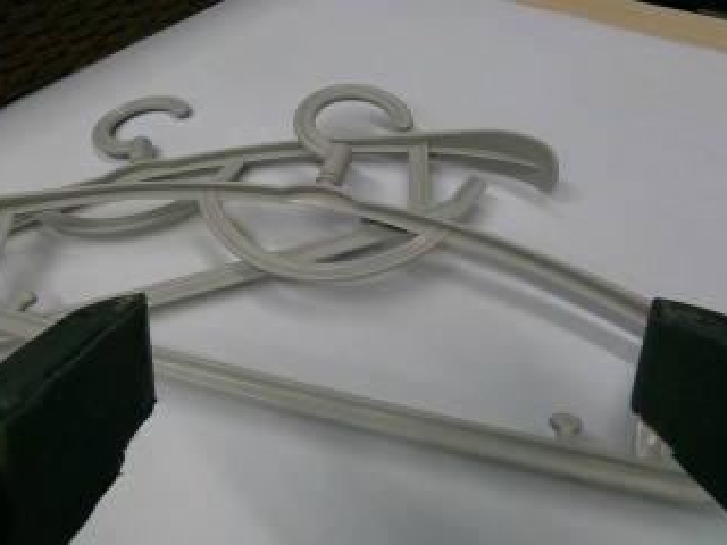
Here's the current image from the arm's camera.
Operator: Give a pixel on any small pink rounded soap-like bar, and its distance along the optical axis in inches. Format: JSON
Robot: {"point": null, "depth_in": null}
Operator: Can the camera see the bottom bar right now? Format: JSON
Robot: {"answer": true}
